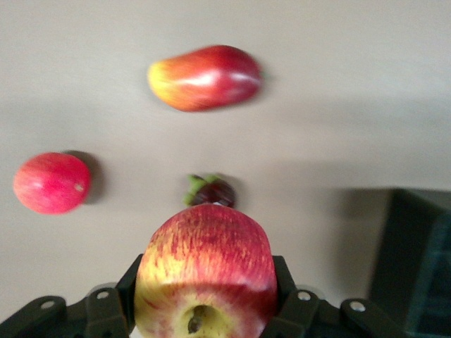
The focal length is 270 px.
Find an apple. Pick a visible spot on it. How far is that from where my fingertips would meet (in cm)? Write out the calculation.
Where the fingertips would meet: pixel (210, 275), depth ≈ 16.4 cm
Apple: pixel (207, 282), depth ≈ 11.3 cm
Ahead = object depth - fingertip depth = 11.3 - 16.4 = -5.1 cm
Right of the fingertips ≈ 0.2 cm
Down from the fingertips ≈ -1.7 cm
Straight-line distance = √(ahead² + right² + down²) = √((-5.1)² + 0.2² + (-1.7)²) = 5.4 cm
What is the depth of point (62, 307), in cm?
10.5
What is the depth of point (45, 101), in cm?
34.6
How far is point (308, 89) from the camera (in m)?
0.319
